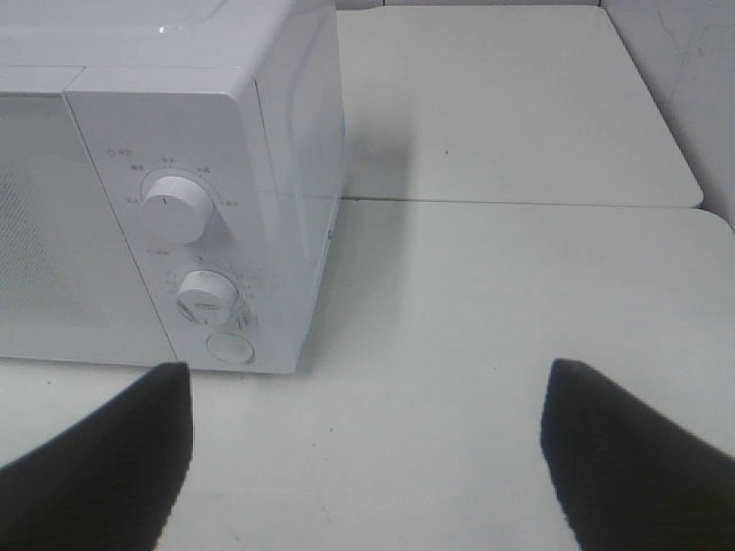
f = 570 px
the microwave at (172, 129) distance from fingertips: 233 mm
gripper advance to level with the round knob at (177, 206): 210 mm
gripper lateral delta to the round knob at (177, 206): left by 102 mm
